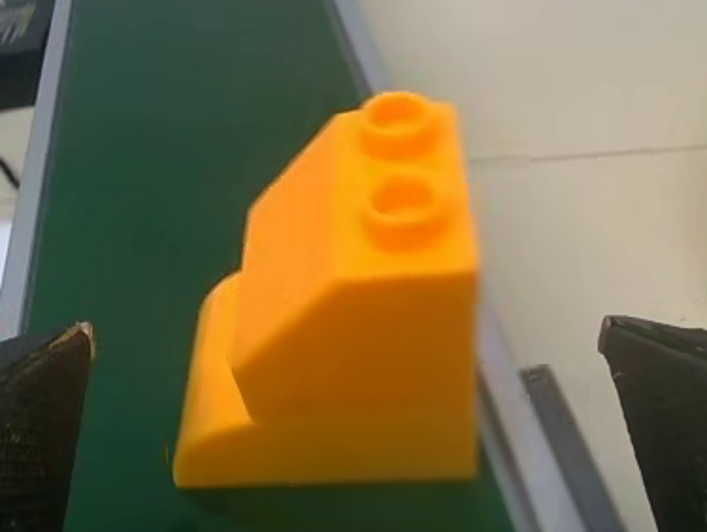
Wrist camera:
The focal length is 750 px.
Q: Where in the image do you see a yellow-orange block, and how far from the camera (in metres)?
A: <345, 312>, 0.082 m
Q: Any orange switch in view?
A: no
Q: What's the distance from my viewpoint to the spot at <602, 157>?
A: 0.280 m
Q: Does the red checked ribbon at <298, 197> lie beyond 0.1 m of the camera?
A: not in view
